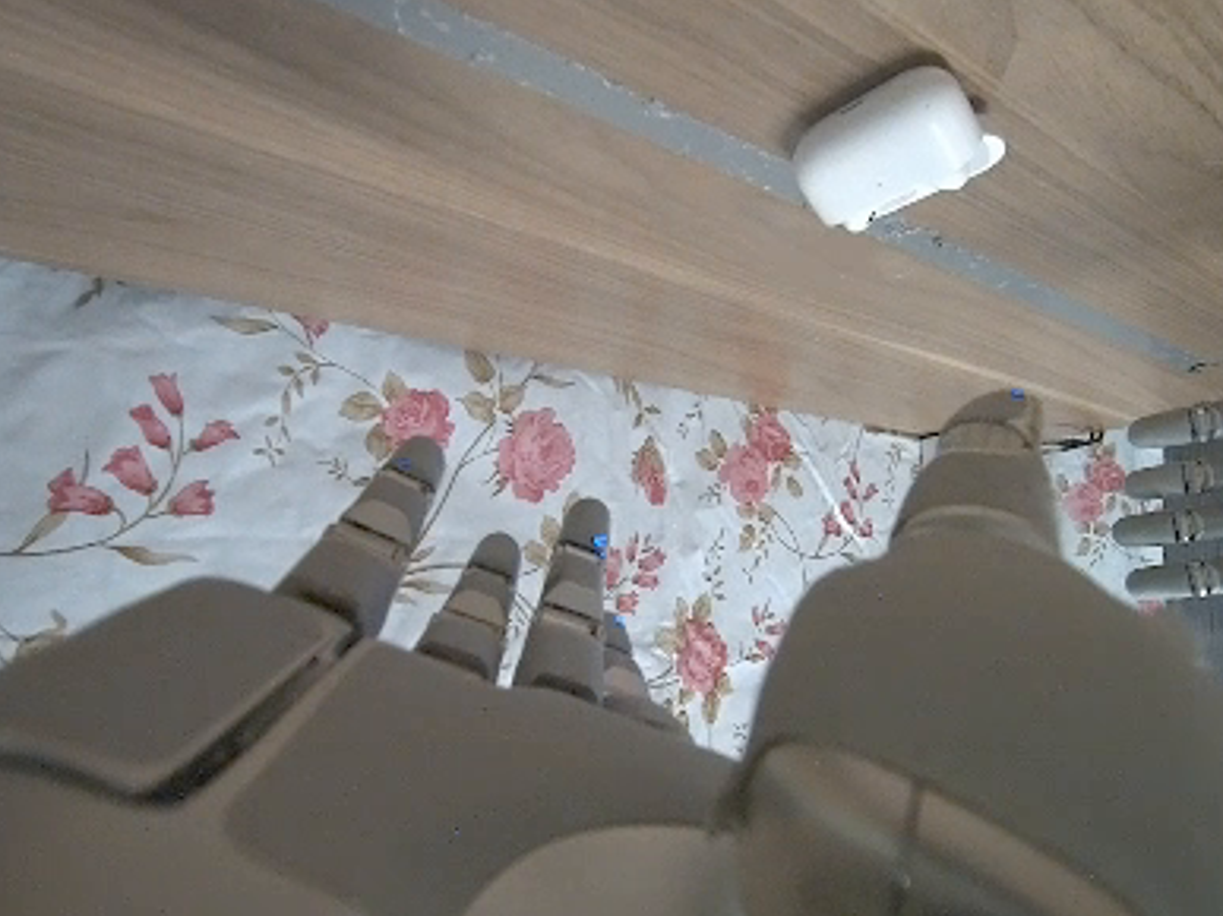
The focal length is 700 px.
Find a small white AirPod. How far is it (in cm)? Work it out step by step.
Position in the image: (899, 150)
Endpoints: (860, 96), (919, 197)
Apparent size = √((919 - 860)² + (197 - 96)²) = 117 px
Real size ≈ 3.8 cm
Depth = focal length × real size / apparent size = 700 × 3.8 / 117 = 22.7 cm
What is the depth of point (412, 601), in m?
0.475
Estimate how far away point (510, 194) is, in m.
0.294
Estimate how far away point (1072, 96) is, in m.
0.238
